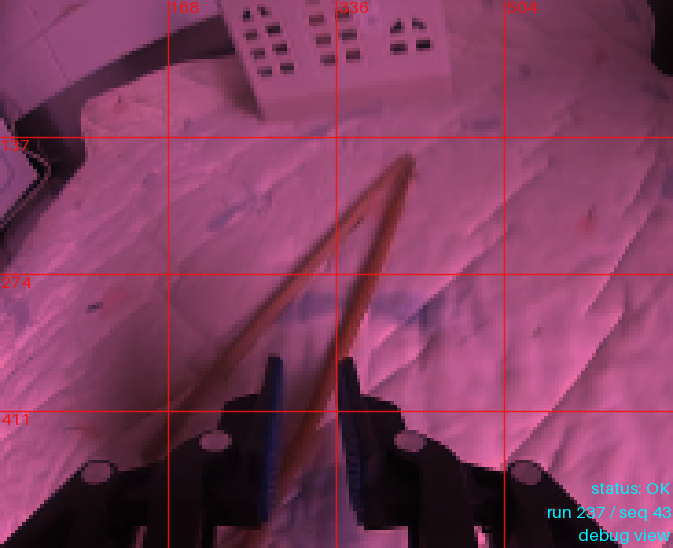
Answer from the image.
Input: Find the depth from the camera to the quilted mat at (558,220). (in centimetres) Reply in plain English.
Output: Close to 18.5cm.
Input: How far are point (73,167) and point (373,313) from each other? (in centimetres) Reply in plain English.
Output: About 59.4cm.
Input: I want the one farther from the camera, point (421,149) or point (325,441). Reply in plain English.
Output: My answer is point (421,149).
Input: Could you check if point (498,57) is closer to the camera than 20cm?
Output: No.
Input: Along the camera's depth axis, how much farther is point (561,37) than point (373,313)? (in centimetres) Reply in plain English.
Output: 15.2cm more distance.
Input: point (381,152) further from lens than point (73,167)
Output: No.
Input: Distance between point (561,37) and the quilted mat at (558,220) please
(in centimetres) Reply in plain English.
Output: roughly 31.1cm
